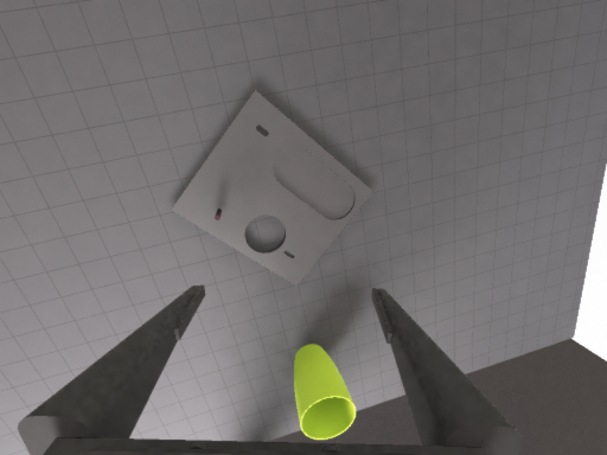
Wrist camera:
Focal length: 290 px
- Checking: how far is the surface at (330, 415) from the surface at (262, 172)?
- ~332mm
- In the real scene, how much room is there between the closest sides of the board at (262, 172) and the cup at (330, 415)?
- ~105mm
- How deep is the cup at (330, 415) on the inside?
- ~98mm
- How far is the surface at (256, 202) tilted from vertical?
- ~90 deg
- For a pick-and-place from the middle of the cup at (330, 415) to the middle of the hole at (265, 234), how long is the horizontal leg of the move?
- ~218mm
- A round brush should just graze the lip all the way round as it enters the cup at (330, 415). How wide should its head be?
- ~67mm
